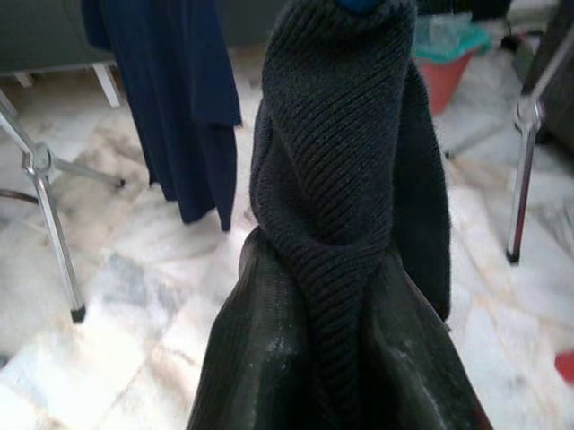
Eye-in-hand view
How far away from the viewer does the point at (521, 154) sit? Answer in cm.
85.8 cm
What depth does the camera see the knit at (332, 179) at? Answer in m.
0.064 m
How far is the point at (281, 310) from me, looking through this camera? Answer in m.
0.057 m
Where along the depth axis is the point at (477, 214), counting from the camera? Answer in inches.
40.8 in
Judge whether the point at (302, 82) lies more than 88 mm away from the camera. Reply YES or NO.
NO
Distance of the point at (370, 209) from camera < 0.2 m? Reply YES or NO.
YES
